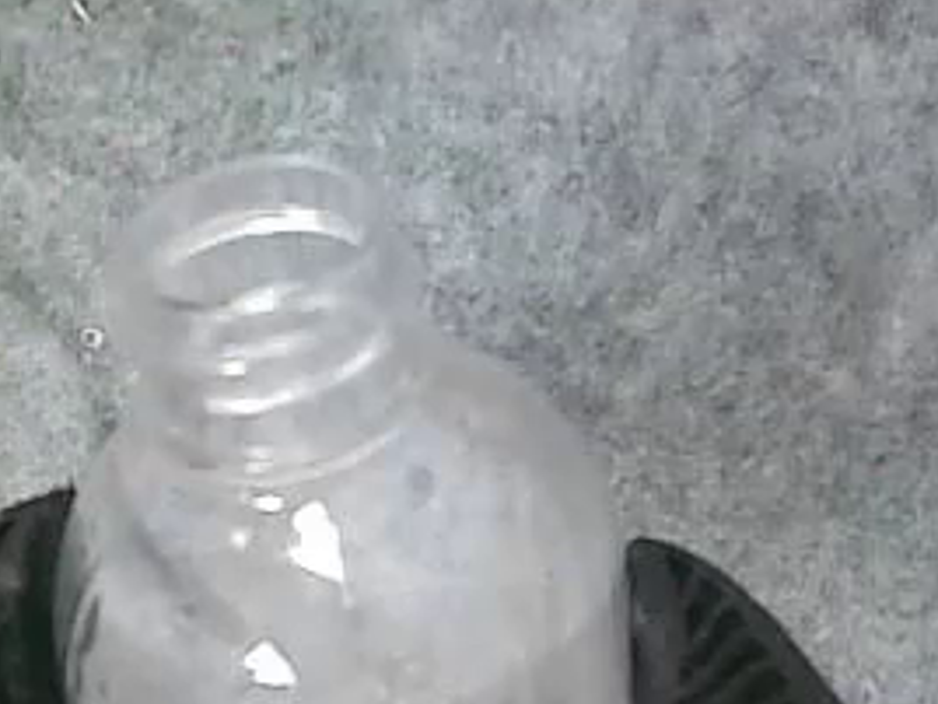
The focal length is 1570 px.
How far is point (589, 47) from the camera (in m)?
0.186
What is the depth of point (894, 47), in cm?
18.8
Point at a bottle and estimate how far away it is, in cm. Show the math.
Pixel: (341, 597)
Endpoints: (68, 656), (624, 656)
Apparent span = 624 − 68 = 556 px
True span ≈ 4.3 cm
Distance = focal length × true span ÷ apparent span = 1570 × 4.3 ÷ 556 = 12.1 cm
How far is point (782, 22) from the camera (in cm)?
18.7
